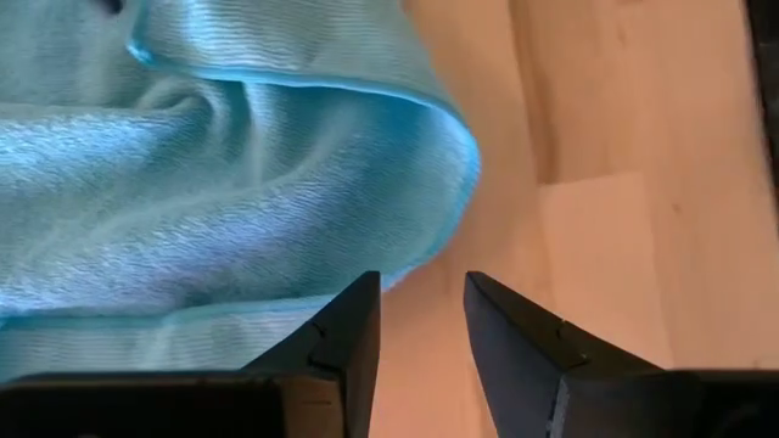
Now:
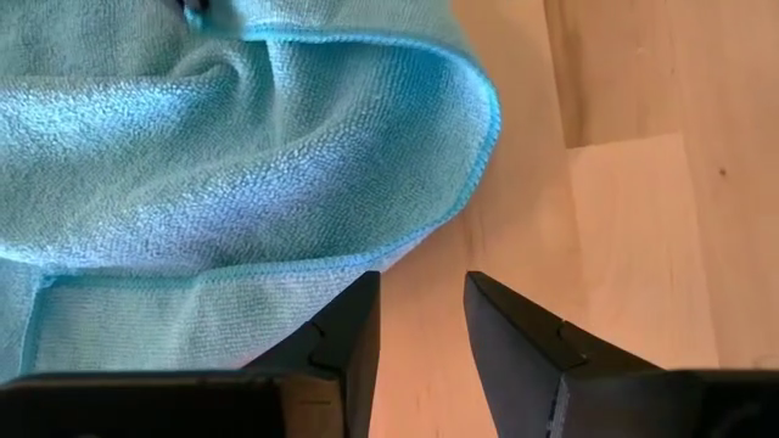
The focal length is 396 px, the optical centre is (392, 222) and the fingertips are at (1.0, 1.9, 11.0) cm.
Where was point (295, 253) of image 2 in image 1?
[273, 291]
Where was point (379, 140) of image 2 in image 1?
[360, 178]
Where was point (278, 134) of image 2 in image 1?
[256, 172]
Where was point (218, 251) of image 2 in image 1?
[191, 289]
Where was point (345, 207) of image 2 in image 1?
[325, 244]
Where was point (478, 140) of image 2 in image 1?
[458, 181]
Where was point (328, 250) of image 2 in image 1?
[307, 287]
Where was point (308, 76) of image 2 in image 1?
[287, 114]
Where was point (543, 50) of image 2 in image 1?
[516, 91]
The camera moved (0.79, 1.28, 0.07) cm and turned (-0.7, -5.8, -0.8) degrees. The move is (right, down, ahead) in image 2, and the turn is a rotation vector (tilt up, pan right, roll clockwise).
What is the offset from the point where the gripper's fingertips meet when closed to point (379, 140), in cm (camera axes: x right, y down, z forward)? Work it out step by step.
Same point in image 1: (360, 178)
Lens distortion: small
Without the rotation = (360, 178) rotated by (0.7, 5.8, 0.8) degrees = (401, 173)
Disparity in y = 173 - 140 = 33 px
Pixels from centre = 173 - 222 = -49 px
Depth = (focal length * move down - pixels from centre * move ahead) / disparity = (396 * 1.28 - (-49) * 0.07) / 33 = (506.88 - (-3.43)) / 33 = 510.31 / 33 = 15.5 cm
Right of the camera = (x - centre x) * depth / focal length = (379 - 392) * 15.5 / 396 = -0.5 cm
Down from the camera = (y - centre y) * depth / focal length = (140 - 222) * 15.5 / 396 = -3.2 cm
Offset = (right, down, depth) - fingertips = (-0.5, -3.2, 15.5) - (1.0, 1.9, 11.0) = (-1.5, -5.1, 4.5) cm
Between the fingers? no
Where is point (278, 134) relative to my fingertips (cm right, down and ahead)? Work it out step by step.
Same point in image 1: (256, 172)
Lens distortion: small
Without the rotation = (256, 172) rotated by (0.7, 5.8, 0.8) degrees = (300, 167)
Disparity in y = 167 - 134 = 33 px
Pixels from centre = 167 - 222 = -55 px
Depth = (focal length * move down - pixels from centre * move ahead) / disparity = (396 * 1.28 - (-55) * 0.07) / 33 = (506.88 - (-3.85)) / 33 = 510.73 / 33 = 15.5 cm
Right of the camera = (x - centre x) * depth / focal length = (278 - 392) * 15.5 / 396 = -4.5 cm
Down from the camera = (y - centre y) * depth / focal length = (134 - 222) * 15.5 / 396 = -3.4 cm
Offset = (right, down, depth) - fingertips = (-4.5, -3.4, 15.5) - (1.0, 1.9, 11.0) = (-5.5, -5.3, 4.5) cm
Between the fingers? no
